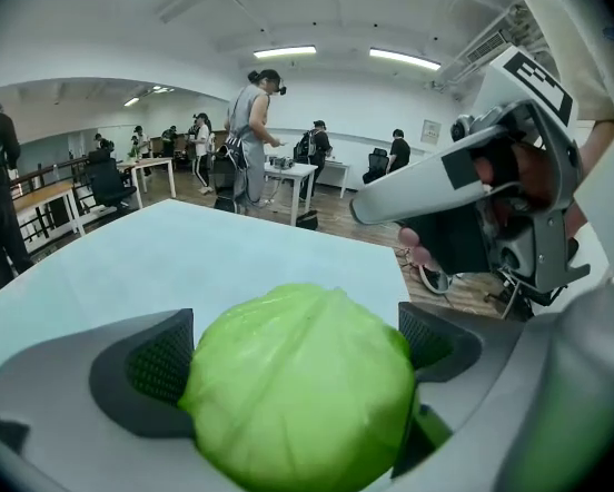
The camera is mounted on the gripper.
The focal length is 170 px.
I want to know how far point column 235, row 179 is from point column 271, row 214. In meters, please. 1.20 m
Can you tell if point column 227, row 82 is more than 1.6 m away from the camera? Reply YES or NO. YES
Estimate how far point column 316, row 237 lies from point column 227, row 82 in the physical scene. In meters, please. 4.90 m
2 m — is point column 235, row 179 closer than that to the camera? Reply YES or NO. YES
